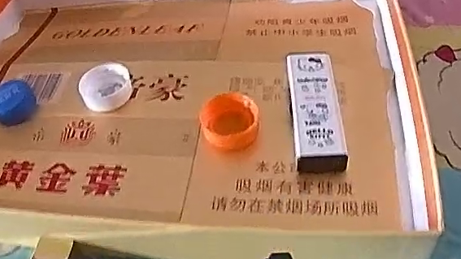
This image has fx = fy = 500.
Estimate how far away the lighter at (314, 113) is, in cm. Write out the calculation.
Actual size ~ 2.6 cm
Edge pixels: (290, 116), (340, 110)
Size in pixels = sqrt((340 - 290)**2 + (116 - 110)**2) = 50 px
Depth = focal length * actual size / size in pixels = 500 * 2.6 / 50 = 26.0 cm
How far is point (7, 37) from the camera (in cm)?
38.5
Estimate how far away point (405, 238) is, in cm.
17.2
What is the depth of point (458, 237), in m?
0.198
